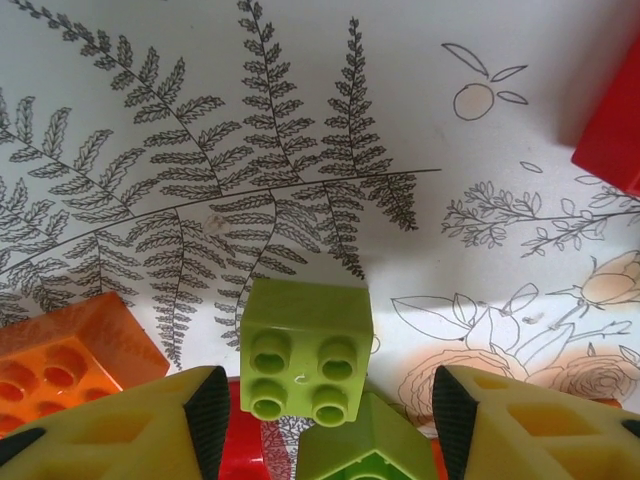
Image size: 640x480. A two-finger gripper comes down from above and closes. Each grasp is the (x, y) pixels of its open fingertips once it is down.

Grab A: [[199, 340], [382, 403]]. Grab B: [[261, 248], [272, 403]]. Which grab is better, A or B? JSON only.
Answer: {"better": "B", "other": "blocked"}

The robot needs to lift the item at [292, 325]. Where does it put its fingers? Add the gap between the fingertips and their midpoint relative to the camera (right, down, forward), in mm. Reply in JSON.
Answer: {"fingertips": [[213, 331], [401, 344]], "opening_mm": 53, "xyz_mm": [-5, 27, 110]}

